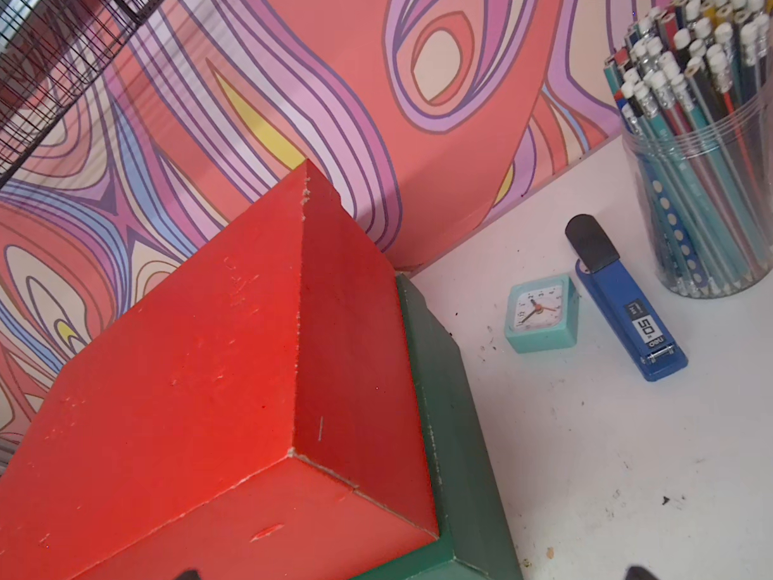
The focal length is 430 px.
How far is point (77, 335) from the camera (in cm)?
64.1
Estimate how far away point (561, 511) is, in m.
0.330
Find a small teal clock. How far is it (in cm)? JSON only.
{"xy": [544, 304], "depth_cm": 41.8}
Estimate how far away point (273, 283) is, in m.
0.252
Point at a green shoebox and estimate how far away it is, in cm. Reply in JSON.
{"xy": [459, 578], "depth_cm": 25.3}
